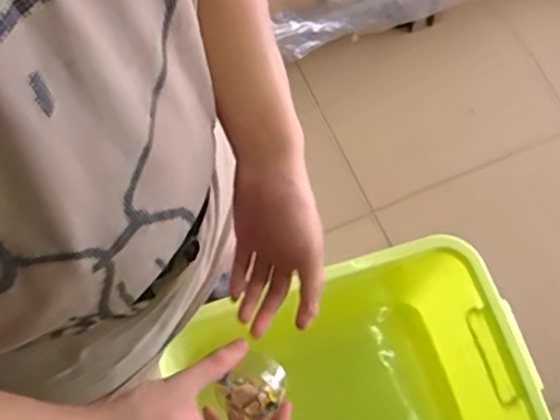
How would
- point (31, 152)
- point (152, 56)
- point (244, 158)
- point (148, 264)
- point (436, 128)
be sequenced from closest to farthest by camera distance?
point (31, 152) < point (152, 56) < point (148, 264) < point (244, 158) < point (436, 128)

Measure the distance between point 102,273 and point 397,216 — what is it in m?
1.299

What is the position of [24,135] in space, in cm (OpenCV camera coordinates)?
(-11.7, -3.4, 28.7)

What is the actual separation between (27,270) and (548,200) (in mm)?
1611

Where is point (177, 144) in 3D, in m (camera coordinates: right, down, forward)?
(-0.067, -0.042, 0.406)

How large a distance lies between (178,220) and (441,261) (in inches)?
31.65

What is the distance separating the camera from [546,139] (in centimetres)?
178.2

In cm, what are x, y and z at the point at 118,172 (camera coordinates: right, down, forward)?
(-9.2, -2.1, 35.2)

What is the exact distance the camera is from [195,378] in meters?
0.471

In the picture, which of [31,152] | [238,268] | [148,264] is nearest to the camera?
[31,152]

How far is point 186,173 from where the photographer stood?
43.1 centimetres

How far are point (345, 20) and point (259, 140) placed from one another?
1.178 metres

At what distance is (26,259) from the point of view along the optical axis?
351 mm

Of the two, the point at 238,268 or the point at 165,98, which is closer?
the point at 165,98

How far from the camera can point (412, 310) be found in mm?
1180

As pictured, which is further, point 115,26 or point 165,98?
point 165,98

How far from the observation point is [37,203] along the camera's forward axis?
322 mm

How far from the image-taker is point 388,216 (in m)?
1.623

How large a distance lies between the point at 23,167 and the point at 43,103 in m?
0.036

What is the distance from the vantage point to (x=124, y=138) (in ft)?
1.125

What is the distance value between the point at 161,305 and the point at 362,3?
121.6 centimetres

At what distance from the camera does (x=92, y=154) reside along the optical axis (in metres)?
0.328

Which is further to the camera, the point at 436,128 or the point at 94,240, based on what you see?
the point at 436,128
